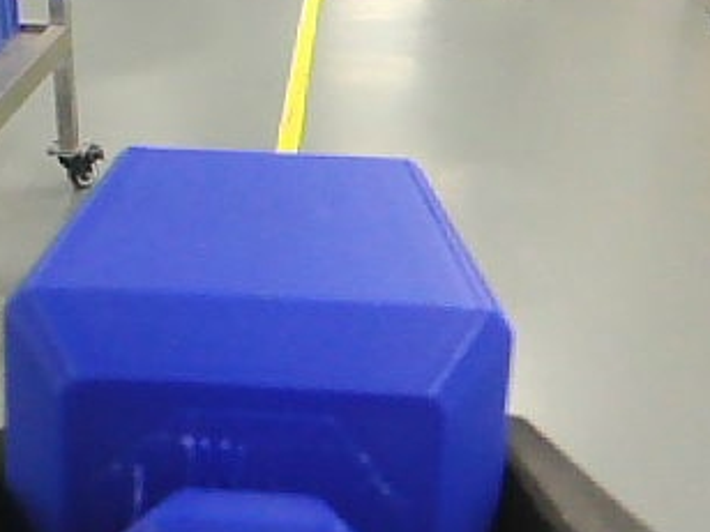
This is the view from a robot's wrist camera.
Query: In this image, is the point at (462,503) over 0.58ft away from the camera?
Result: no
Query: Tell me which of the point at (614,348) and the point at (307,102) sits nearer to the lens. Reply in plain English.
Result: Going with the point at (614,348).
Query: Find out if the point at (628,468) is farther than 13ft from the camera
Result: no
